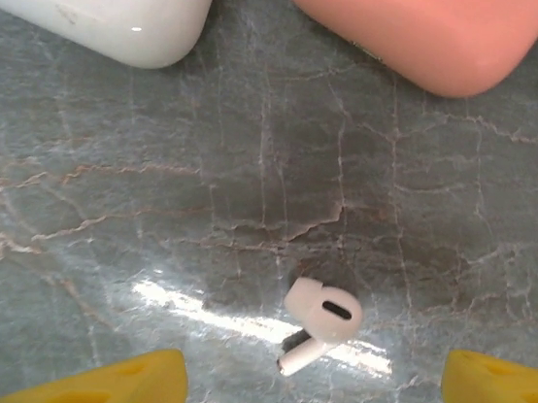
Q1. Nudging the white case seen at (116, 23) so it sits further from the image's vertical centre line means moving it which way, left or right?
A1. left

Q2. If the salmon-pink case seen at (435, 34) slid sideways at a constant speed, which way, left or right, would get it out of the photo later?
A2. left

